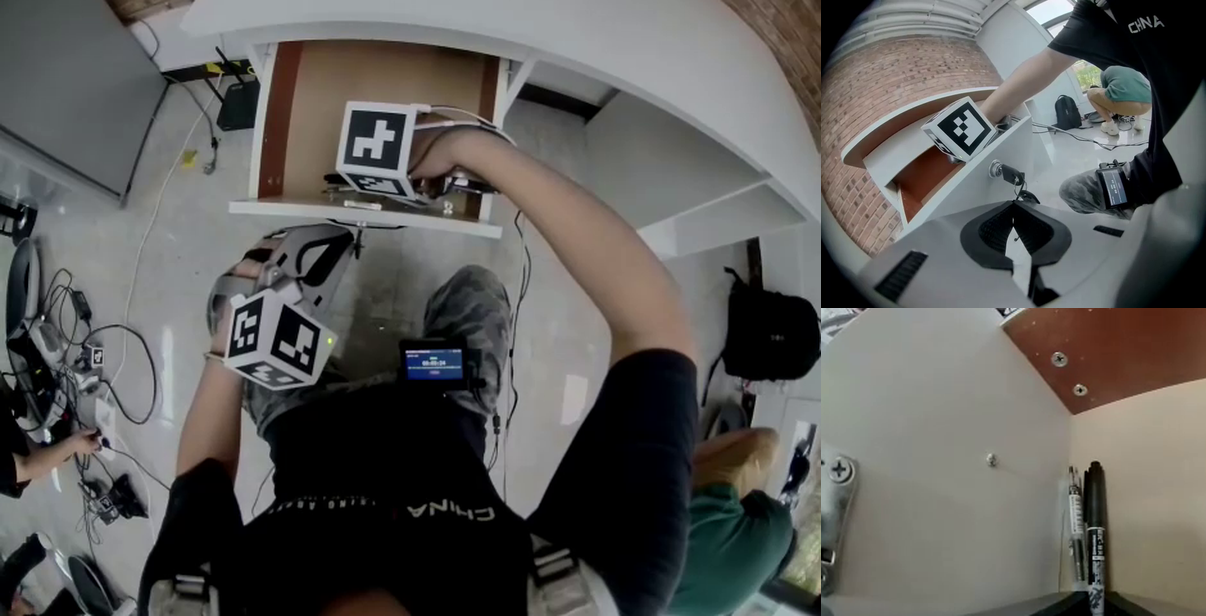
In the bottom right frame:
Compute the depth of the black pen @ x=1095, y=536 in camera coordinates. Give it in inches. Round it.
Maybe 4 in.
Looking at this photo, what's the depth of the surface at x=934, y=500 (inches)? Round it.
Roughly 3 in.
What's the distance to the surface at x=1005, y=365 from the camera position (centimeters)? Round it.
13 cm, roughly.
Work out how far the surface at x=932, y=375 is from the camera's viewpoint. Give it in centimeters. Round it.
Its depth is about 9 cm.
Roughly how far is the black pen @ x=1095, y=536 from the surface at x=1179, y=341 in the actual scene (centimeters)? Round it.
Around 14 cm.
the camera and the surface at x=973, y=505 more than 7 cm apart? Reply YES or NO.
YES.
